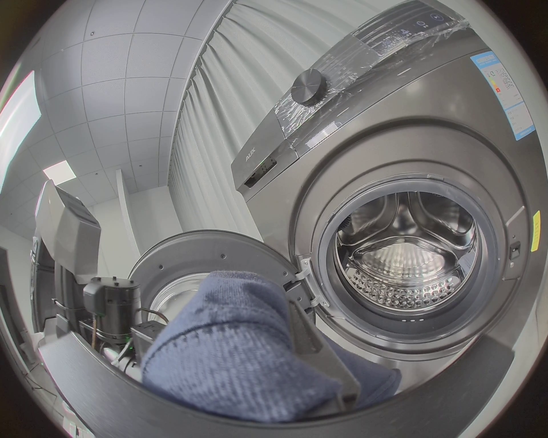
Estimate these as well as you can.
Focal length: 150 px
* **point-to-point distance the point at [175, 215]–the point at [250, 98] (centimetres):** 373
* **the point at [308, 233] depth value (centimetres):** 30
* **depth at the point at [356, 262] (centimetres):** 53
